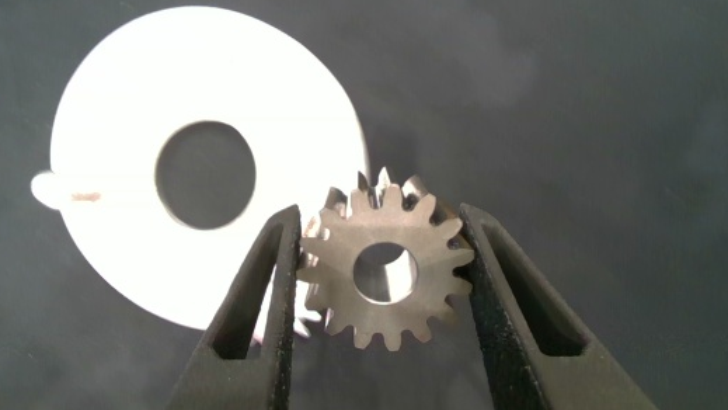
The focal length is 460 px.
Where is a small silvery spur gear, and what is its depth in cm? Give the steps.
Location: (406, 228)
Edges: (354, 328), (424, 187)
Span in pixels = √((424 - 354)² + (328 - 187)²) = 157 px
Physical span ≈ 3.7 cm
Depth = focal length · physical span / span in pixels = 460 · 3.7 / 157 = 10.8 cm
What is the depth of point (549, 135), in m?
0.192
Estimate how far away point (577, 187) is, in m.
0.196
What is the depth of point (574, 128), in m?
0.191
